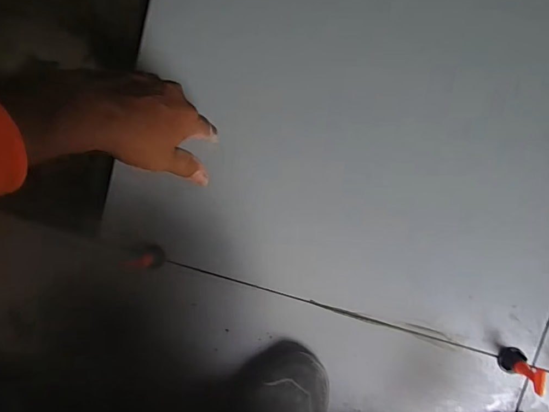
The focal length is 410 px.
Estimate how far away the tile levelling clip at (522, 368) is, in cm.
48.6
